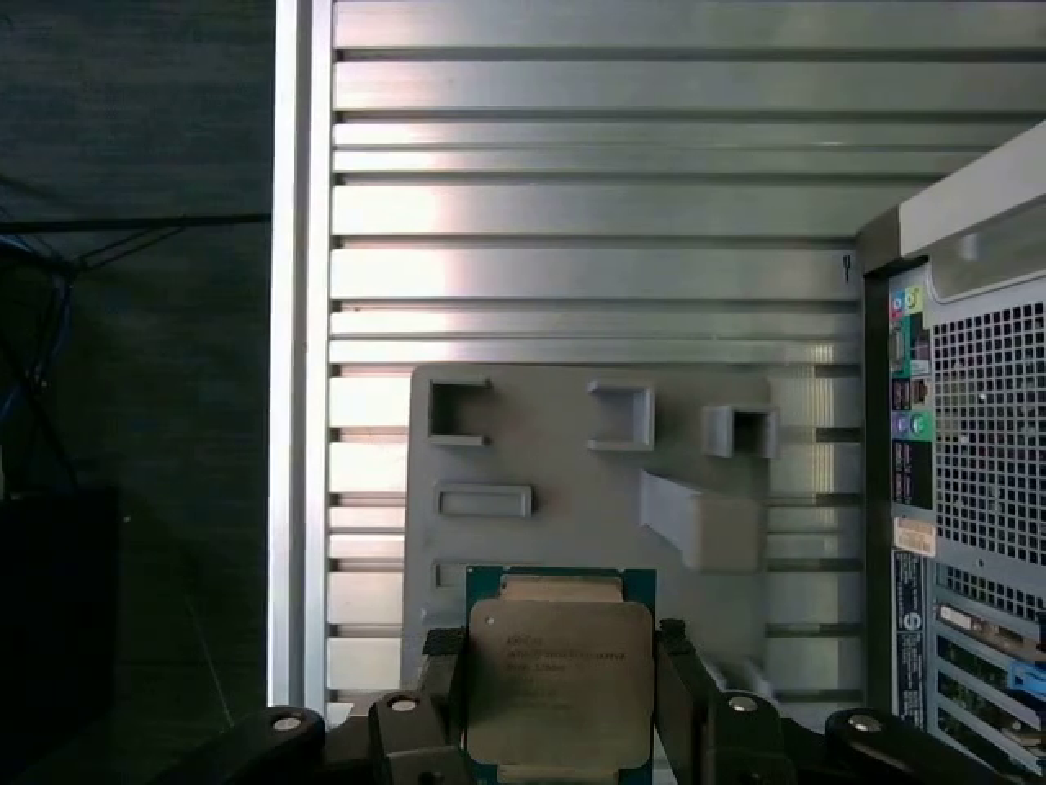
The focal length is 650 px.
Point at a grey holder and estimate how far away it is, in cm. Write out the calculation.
Position in the image: (736, 429)
Endpoints: (703, 431), (777, 431)
Span in pixels = 777 - 703 = 74 px
Real span: about 4.1 cm
Depth = focal length * real span / span in pixels = 650 * 4.1 / 74 = 36.0 cm
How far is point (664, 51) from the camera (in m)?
0.407
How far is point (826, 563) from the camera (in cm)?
39.5
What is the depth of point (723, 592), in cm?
38.8
